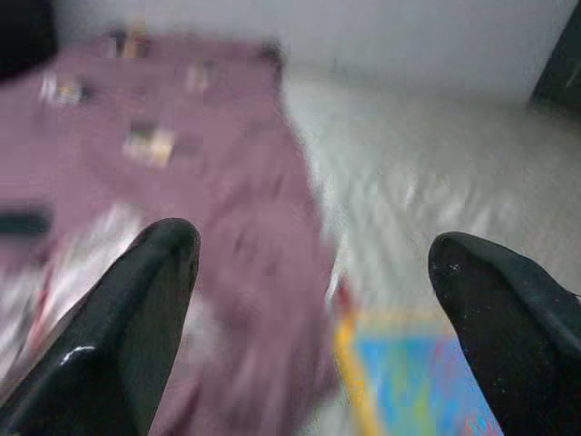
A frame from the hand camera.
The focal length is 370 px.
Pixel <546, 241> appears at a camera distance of 61.2 centimeters.
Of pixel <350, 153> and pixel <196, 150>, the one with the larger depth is pixel <350, 153>.
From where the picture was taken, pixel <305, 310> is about 33.5 centimeters away.
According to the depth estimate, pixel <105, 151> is 58.0 centimeters from the camera.
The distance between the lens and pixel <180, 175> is 55.5 centimeters.
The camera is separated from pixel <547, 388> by 6.0 centimeters.
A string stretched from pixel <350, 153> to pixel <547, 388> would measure 75.7 centimeters.
